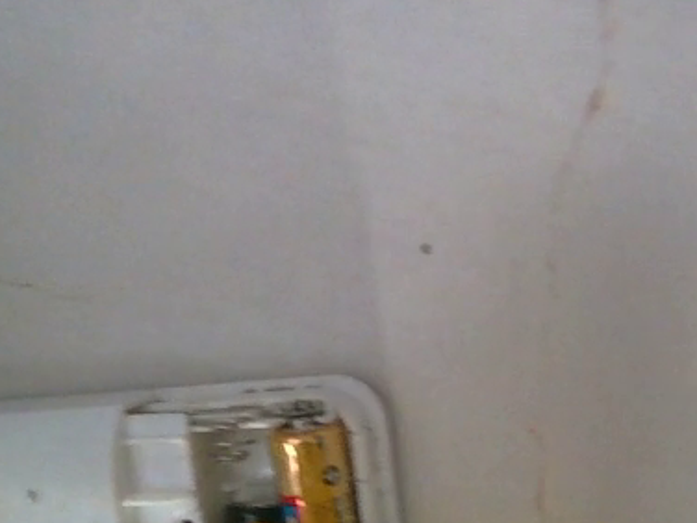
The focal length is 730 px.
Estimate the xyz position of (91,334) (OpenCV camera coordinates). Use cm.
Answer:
(-4.2, 1.2, 12.4)

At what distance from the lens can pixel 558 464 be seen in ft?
0.331

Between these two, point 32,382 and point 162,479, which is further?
point 32,382

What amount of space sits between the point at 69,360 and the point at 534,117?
8.5cm

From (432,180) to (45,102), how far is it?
0.066m

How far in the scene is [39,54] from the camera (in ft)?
0.411

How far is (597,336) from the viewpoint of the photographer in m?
0.099

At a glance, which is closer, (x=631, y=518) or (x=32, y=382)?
(x=631, y=518)

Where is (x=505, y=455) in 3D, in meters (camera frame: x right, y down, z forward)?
(0.023, 0.028, 0.103)

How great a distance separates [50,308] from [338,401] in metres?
0.053

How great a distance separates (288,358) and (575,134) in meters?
0.054

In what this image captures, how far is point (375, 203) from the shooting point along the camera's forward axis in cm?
10.8

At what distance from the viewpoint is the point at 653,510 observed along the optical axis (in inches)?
3.81

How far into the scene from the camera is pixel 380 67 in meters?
0.108

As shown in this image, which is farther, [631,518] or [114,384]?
[114,384]

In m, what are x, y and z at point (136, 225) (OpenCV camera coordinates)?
(-0.034, -0.006, 0.121)

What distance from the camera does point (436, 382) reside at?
0.106 metres

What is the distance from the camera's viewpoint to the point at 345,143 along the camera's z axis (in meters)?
0.110

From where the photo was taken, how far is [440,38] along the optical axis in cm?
10.5

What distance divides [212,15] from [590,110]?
0.192 ft

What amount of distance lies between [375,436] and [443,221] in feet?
0.109
